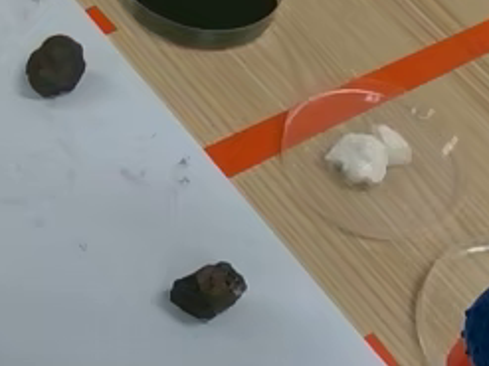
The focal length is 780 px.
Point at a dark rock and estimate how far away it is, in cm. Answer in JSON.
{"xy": [212, 289], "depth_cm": 30.8}
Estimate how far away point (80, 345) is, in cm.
30.4
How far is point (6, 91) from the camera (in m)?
0.357
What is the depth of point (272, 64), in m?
0.404
